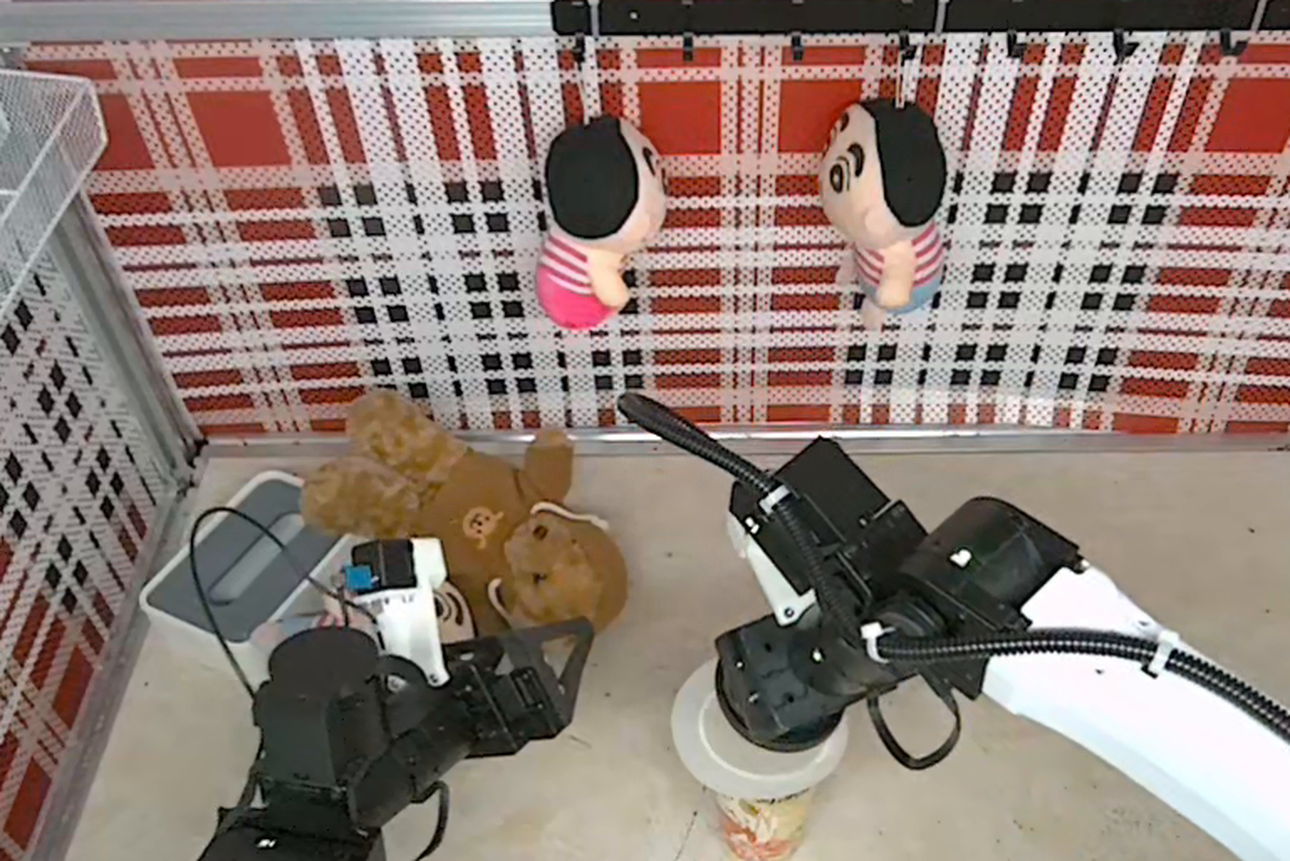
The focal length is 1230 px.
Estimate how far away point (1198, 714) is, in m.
0.504
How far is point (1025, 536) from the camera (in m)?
0.564
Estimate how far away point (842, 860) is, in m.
0.959
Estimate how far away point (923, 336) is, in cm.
121.4
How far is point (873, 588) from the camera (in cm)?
59.6
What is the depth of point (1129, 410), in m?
1.271
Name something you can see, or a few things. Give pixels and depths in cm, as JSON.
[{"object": "blue hanging plush doll", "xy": [883, 161], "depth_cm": 93.4}, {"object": "pink hanging plush doll", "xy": [609, 192], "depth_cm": 93.9}]
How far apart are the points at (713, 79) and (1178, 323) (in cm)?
52.0
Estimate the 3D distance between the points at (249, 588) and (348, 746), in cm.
47.3
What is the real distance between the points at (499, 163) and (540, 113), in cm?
6.3
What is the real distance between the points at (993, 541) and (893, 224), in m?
0.465
